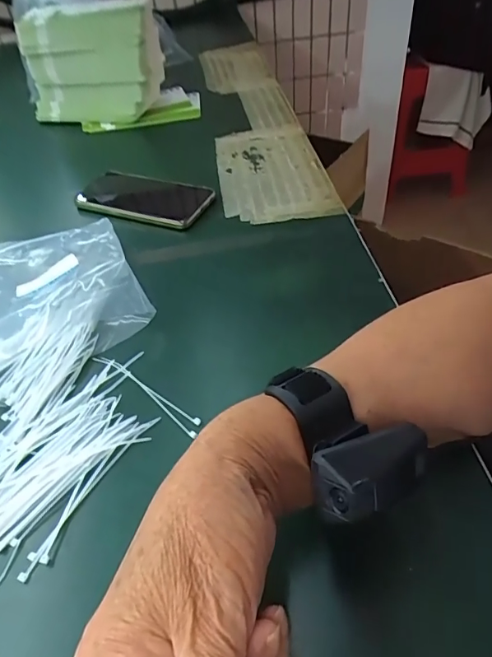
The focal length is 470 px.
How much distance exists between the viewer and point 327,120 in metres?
1.432

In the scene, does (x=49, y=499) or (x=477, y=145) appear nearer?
(x=49, y=499)

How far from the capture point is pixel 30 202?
0.896 meters

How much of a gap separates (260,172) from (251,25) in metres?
0.902

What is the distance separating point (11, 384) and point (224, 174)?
0.364m

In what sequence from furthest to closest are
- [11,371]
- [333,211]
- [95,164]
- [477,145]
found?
[477,145]
[95,164]
[333,211]
[11,371]

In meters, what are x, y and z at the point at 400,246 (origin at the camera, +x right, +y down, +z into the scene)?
(0.305, -0.162, 0.928)

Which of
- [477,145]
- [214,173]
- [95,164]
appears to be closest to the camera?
[214,173]

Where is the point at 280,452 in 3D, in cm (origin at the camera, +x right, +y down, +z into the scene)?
(1.7, 6.2, 23.4)

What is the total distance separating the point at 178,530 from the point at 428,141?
1802 millimetres

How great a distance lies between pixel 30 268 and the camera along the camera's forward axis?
0.468 meters

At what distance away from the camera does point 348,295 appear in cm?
41.7

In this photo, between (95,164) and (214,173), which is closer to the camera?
(214,173)

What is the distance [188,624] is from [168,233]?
0.411 metres

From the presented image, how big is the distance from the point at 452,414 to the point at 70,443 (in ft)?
0.847

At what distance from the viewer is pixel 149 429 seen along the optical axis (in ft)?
1.126

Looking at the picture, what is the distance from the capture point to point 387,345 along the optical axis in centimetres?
28.1

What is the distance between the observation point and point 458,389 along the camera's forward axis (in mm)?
284

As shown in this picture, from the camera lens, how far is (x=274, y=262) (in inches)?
18.05

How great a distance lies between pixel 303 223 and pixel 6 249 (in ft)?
1.057

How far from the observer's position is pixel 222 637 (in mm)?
170

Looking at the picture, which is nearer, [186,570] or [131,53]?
[186,570]

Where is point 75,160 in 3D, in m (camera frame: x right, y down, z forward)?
(-0.271, -0.267, 0.746)
